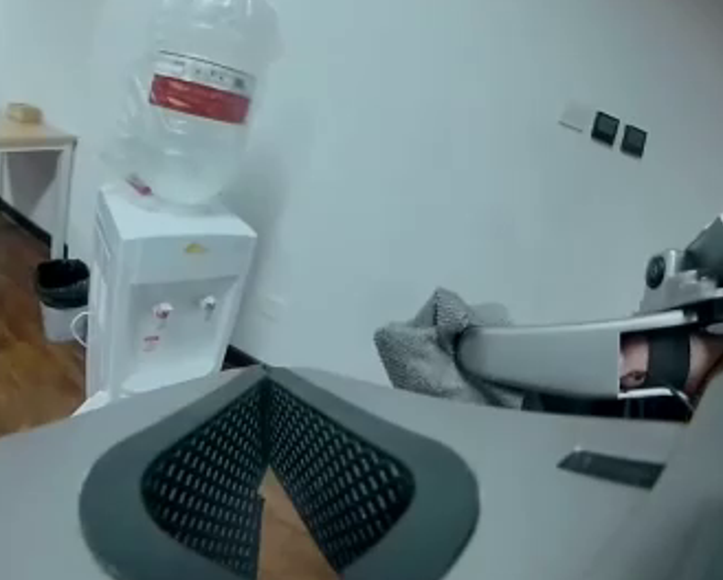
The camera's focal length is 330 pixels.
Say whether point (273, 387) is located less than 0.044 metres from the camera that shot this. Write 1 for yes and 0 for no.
0
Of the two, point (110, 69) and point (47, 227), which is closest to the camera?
point (110, 69)
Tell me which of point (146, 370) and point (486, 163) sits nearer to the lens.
point (146, 370)
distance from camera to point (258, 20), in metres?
about 0.446 metres
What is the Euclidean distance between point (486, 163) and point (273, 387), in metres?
about 1.098 metres
